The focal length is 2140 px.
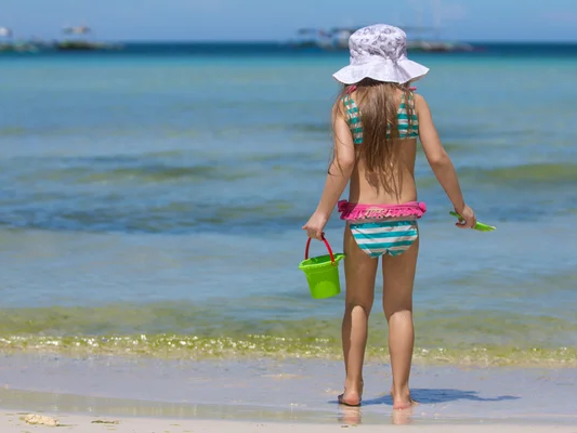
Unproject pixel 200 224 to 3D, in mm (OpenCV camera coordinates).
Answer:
(-825, 76, 20124)

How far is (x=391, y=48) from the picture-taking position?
8.45 metres

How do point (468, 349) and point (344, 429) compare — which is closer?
point (344, 429)

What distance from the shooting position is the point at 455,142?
39.1 metres

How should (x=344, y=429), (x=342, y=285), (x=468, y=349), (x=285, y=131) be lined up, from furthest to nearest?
(x=285, y=131) > (x=342, y=285) > (x=468, y=349) > (x=344, y=429)

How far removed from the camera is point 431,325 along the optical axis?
1252cm

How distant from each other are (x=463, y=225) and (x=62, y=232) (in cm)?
1071

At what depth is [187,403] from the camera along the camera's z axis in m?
9.11

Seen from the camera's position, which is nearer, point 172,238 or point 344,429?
point 344,429

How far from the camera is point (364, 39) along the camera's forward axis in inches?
334

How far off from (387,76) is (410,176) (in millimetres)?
472

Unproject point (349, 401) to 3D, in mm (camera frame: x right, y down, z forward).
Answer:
(253, 770, 8930)

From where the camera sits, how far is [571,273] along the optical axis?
15277 millimetres

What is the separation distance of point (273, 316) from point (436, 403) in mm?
3839

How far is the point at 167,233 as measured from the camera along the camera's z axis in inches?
747

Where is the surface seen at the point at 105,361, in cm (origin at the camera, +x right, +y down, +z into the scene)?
(-95, 75, 1112)

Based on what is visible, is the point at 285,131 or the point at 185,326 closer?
the point at 185,326

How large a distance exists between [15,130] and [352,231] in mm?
35634

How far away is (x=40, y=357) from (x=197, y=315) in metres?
1.90

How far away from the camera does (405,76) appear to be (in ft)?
27.9

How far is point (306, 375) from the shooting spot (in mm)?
10516

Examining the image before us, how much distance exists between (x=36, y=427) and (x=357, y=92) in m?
1.99

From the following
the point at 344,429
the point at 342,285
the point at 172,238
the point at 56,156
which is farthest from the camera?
the point at 56,156
